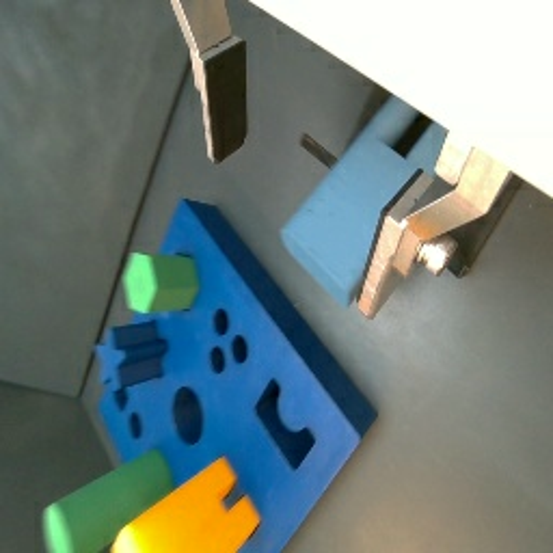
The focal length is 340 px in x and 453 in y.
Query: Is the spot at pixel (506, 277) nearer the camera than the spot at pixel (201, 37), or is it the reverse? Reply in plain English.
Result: The spot at pixel (201, 37) is closest.
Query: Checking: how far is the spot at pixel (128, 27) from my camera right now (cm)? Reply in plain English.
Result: Maybe 36.0 cm.
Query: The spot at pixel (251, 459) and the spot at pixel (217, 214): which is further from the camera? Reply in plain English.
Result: The farther one is the spot at pixel (217, 214).
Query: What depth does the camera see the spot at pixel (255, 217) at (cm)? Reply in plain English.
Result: Depth: 34.4 cm.
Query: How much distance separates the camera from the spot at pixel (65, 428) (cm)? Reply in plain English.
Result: Somewhere near 47.9 cm.
